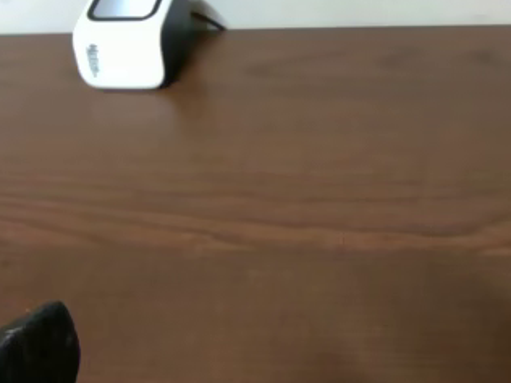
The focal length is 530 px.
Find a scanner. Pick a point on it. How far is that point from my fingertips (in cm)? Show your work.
Where the fingertips would meet: pixel (330, 340), depth: about 9.5 cm
Scanner: pixel (128, 26), depth: about 47.8 cm
Ahead = object depth - fingertip depth = 47.8 - 9.5 = 38.3 cm
Right of the fingertips: about -18.5 cm
Down from the fingertips: about -14.6 cm
Straight-line distance = sqrt(ahead^2 + right^2 + down^2) = sqrt(38.3^2 + (-18.5)^2 + (-14.6)^2) = 45.0 cm
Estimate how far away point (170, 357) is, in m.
0.27
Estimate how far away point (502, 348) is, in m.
0.26
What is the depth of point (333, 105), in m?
0.47
